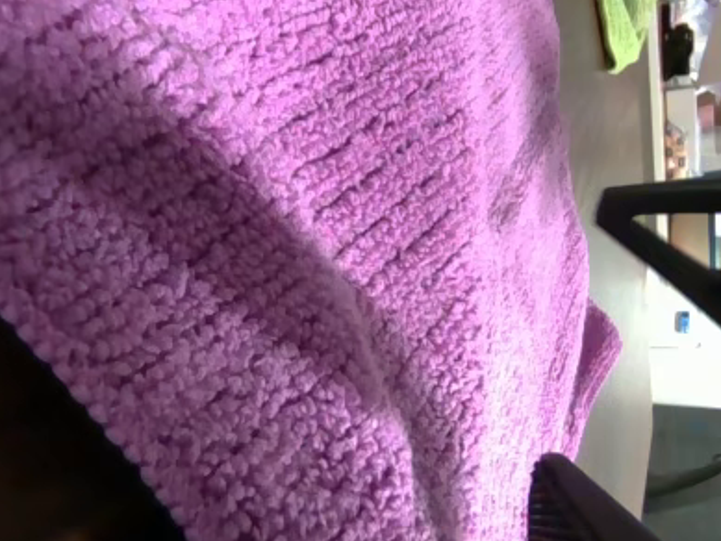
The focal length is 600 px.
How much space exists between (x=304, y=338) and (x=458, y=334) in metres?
0.057

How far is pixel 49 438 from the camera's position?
0.245ft

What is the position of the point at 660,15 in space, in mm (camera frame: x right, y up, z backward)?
(544, 461, -1057)

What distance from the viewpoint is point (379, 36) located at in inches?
5.36

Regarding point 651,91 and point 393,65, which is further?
point 651,91

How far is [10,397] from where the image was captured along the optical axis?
7.1 centimetres

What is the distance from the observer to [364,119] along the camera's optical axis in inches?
5.10

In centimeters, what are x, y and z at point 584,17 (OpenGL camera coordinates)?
(15.5, 17.5, -40.7)

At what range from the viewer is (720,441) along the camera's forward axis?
302.1 centimetres

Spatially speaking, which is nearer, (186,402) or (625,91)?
(186,402)

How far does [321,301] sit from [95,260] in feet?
0.122

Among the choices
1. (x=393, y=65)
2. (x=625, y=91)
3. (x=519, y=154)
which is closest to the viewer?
(x=393, y=65)

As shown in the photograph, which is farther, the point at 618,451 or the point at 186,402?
the point at 618,451

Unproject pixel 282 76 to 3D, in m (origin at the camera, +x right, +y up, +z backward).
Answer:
(-0.014, 0.036, -0.113)

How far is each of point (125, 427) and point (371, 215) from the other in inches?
2.67

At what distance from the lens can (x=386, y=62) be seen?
138 millimetres

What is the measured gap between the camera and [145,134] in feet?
0.264

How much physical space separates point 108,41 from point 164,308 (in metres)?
0.034

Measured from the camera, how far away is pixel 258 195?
0.094 metres

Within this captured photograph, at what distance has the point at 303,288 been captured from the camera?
0.098 metres

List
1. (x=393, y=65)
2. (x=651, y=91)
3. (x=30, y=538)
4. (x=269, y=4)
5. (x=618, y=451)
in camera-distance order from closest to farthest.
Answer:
1. (x=30, y=538)
2. (x=269, y=4)
3. (x=393, y=65)
4. (x=618, y=451)
5. (x=651, y=91)

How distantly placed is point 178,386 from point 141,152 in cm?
3.1
